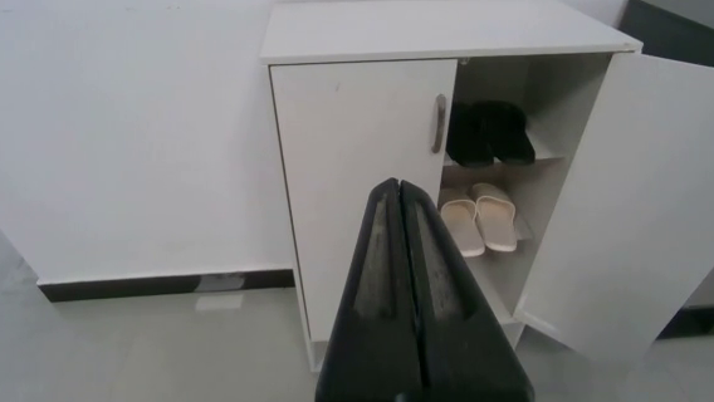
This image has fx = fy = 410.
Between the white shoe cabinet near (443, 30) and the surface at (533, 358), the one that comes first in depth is the white shoe cabinet near (443, 30).
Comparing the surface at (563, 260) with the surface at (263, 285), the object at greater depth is the surface at (263, 285).
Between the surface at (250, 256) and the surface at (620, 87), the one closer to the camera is the surface at (620, 87).
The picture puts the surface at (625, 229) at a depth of 71.2 centimetres.
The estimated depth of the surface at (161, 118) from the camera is 87.0 centimetres.
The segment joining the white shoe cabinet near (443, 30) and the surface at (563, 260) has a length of 52.3 centimetres.
